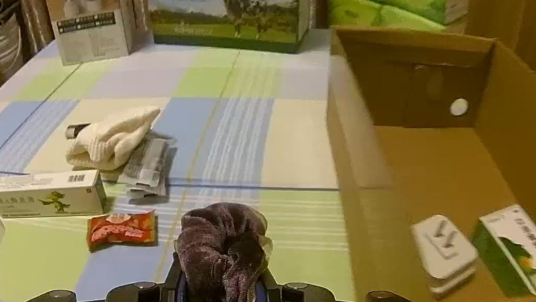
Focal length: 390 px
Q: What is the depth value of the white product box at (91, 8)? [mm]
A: The camera is 611 millimetres from the white product box at (91, 8).
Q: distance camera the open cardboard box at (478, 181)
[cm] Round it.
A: I'd say 37 centimetres.
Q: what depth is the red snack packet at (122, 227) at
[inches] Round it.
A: Roughly 14 inches from the viewpoint.
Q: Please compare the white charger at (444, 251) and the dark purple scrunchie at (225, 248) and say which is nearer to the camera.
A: The dark purple scrunchie is nearer.
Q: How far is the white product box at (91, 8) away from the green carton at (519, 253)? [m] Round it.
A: ~0.70 metres
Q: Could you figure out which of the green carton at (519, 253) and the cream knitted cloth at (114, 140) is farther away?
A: That's the cream knitted cloth.
